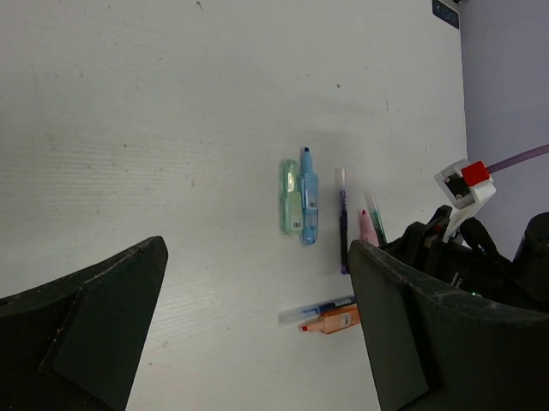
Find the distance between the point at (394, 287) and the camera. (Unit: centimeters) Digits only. 9.6
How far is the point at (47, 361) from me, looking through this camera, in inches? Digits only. 2.9
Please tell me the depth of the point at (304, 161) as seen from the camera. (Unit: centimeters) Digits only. 40.4
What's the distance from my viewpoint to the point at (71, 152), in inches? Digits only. 10.4
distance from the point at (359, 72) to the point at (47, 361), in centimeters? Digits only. 50.2
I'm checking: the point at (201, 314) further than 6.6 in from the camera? yep
